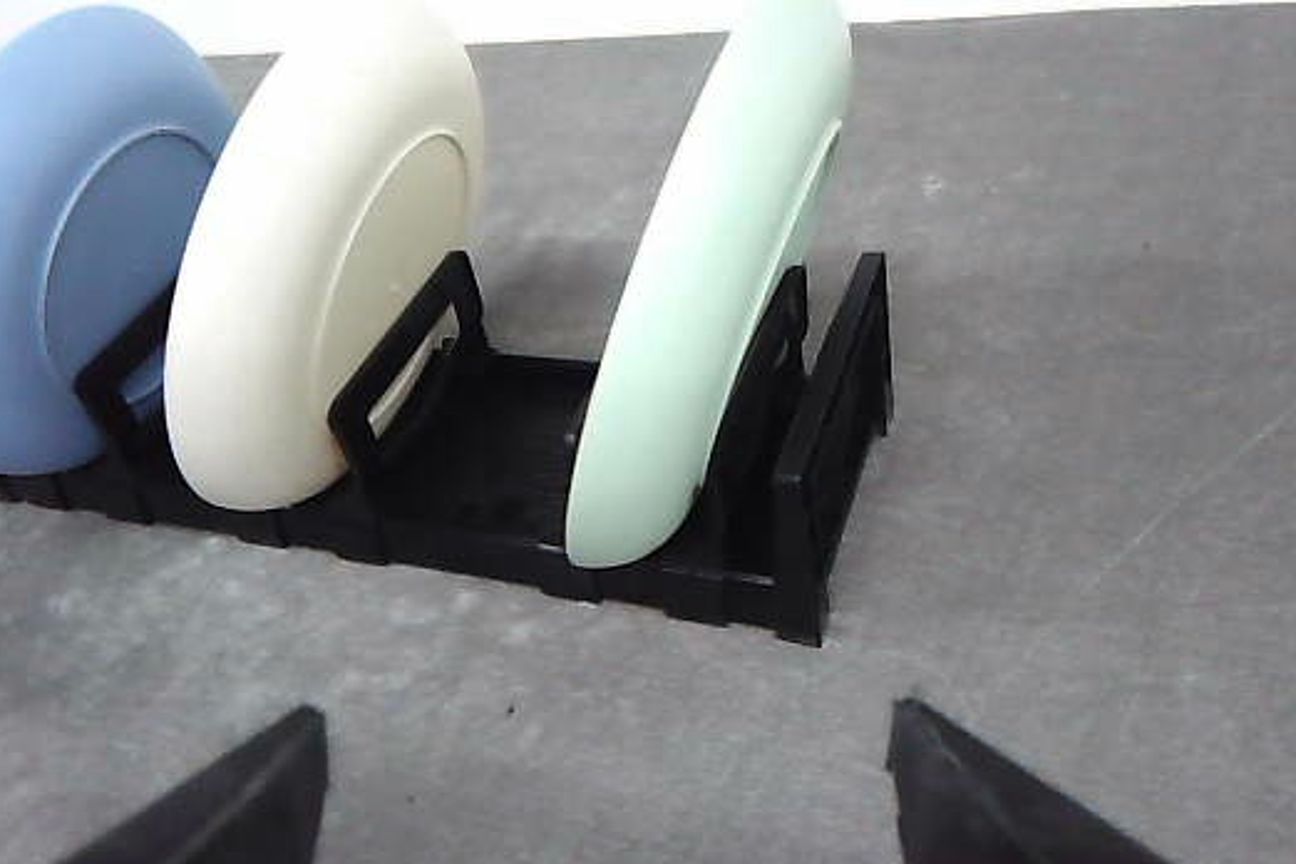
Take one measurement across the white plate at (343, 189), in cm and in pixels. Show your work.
Physical size ≈ 17.9 cm
Opposite edges: (190, 482), (439, 21)
Size in the image = √((439 - 190)² + (482 - 21)²) = 524 px
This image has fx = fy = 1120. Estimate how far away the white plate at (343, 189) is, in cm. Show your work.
Depth = focal length · physical size / size in the image = 1120 · 17.9 / 524 = 38.3 cm
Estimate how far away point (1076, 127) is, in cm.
56.1
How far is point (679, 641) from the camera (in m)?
0.387
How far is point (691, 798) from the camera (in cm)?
34.3
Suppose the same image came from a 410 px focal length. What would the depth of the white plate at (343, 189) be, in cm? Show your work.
Depth = focal length · physical size / size in the image = 410 · 17.9 / 524 = 14.0 cm
